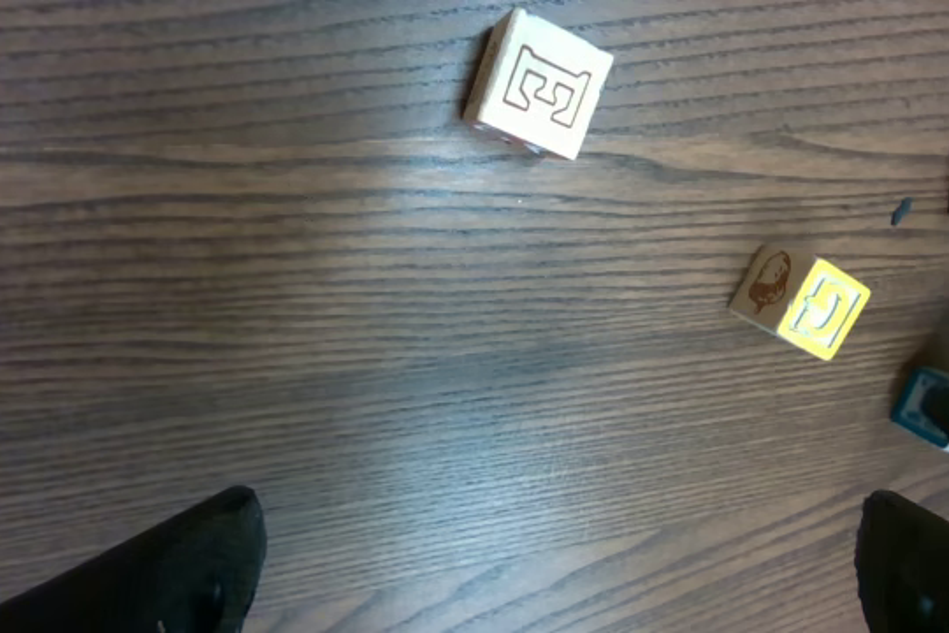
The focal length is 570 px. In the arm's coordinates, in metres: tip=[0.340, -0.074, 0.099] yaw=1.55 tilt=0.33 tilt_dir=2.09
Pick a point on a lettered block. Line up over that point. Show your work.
Lettered block: pixel (802, 299)
Spot straight below the gripper: (457, 328)
Offset right in the picture ≈ 0.114 m
Offset up in the picture ≈ 0.011 m
Picture right, in the arm's axes = (cos(yaw), sin(yaw)) = (cos(1.55), sin(1.55)) = (0.021, 1.000)
Picture up, in the arm's axes = (-sin(yaw), cos(yaw)) = (-1.000, 0.021)
Move = offset right · picture right + offset up · picture up = 0.114 · (0.021, 1.000) + 0.011 · (-1.000, 0.021) = (-0.009, 0.114) m
New position = tip + move = (0.340, -0.074) + (-0.009, 0.114) = (0.331, 0.040) m
Length of the move = √((-0.009)² + 0.114²) = 0.114 m
Lined up already (within 0.02 m)? 0.114 ≥ 0.02, so no
